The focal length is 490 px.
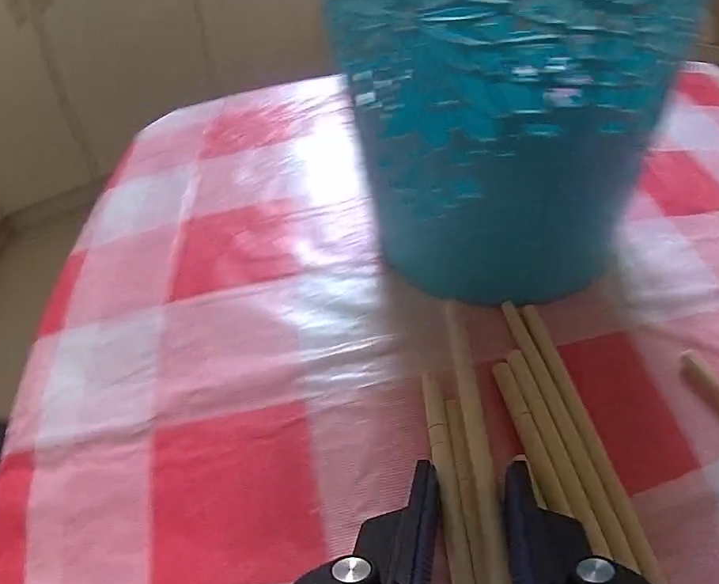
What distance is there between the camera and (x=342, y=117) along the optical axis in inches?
11.05

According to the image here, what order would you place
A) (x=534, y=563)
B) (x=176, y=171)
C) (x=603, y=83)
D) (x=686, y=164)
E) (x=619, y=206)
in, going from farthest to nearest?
(x=176, y=171) → (x=686, y=164) → (x=619, y=206) → (x=603, y=83) → (x=534, y=563)

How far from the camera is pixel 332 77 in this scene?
330mm

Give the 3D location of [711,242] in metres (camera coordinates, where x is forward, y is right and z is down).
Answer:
(0.176, 0.154, -0.027)

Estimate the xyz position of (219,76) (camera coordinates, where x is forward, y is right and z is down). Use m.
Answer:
(0.949, -0.318, -0.462)

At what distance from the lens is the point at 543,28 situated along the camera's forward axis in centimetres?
8.9

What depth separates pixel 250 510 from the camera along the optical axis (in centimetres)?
12.7

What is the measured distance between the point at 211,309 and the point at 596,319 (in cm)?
14.4

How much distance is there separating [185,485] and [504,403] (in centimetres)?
10.2

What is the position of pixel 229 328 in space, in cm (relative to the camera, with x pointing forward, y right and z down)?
(17.6, -4.8, 1.2)

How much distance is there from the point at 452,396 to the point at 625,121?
9.5 centimetres

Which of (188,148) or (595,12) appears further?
(188,148)

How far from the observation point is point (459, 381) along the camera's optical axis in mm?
148

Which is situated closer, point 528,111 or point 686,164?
point 528,111

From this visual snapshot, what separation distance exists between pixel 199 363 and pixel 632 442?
0.146 m

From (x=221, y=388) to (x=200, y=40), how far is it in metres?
0.964

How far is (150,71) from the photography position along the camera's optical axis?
0.920 m

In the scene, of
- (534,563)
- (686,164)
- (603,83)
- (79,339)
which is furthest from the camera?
(686,164)

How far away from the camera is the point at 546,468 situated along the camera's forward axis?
120 mm

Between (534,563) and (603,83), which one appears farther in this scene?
(603,83)

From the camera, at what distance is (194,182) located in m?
0.253

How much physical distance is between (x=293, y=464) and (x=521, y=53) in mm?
124

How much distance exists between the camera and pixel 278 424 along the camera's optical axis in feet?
0.478
